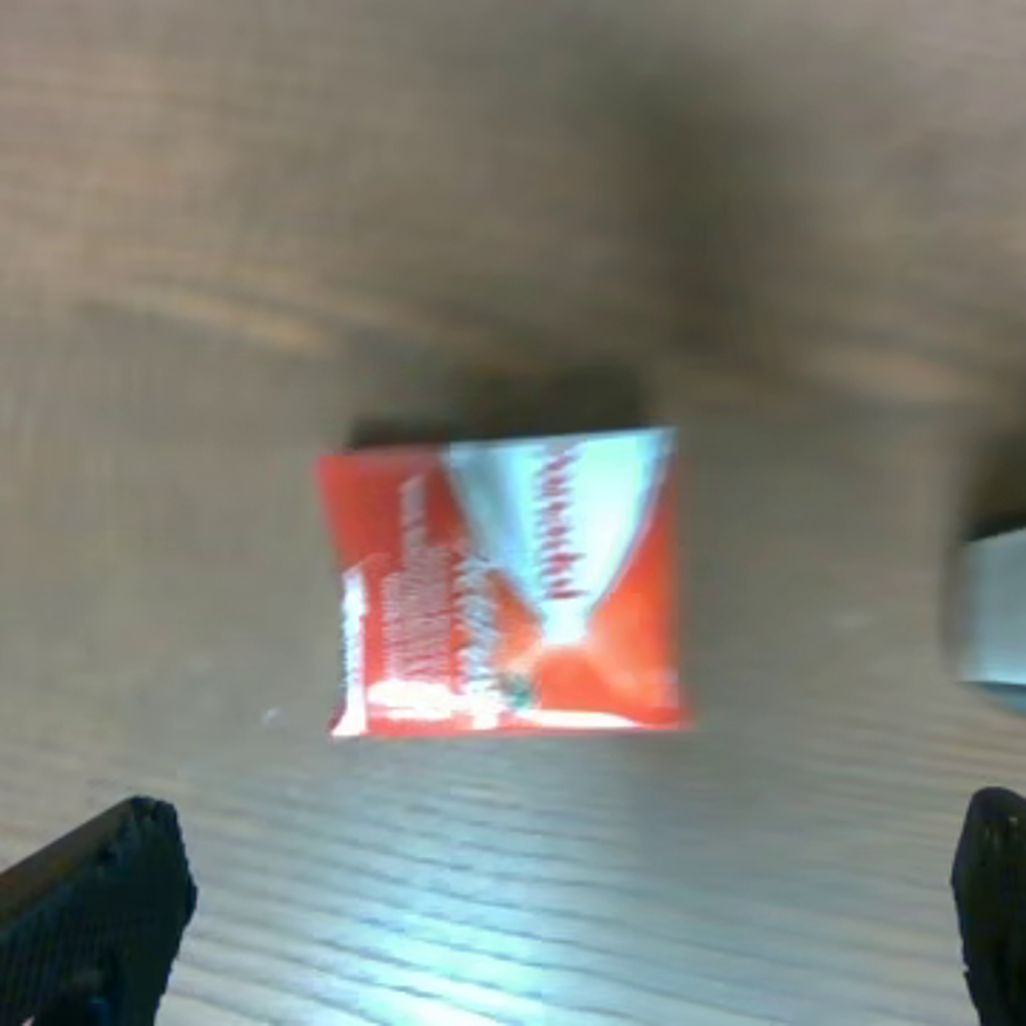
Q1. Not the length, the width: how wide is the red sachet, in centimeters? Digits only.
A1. 7.8

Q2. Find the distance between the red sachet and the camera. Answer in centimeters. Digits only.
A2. 21.5

